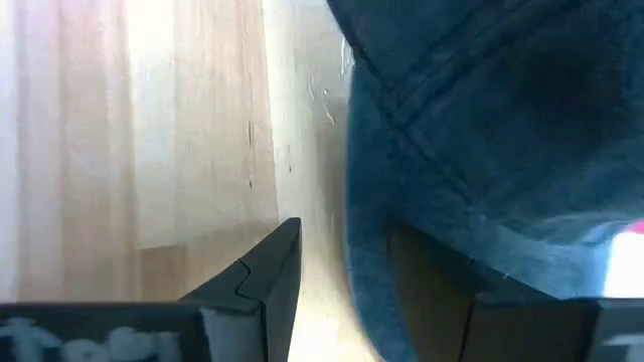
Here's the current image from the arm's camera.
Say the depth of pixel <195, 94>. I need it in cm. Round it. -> 11 centimetres
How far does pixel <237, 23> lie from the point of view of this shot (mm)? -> 116 millimetres
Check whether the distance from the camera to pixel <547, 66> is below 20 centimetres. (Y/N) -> Y
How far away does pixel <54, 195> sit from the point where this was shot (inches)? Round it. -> 3 inches
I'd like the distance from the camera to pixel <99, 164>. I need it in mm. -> 92 millimetres
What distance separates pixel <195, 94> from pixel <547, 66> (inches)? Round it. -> 4 inches
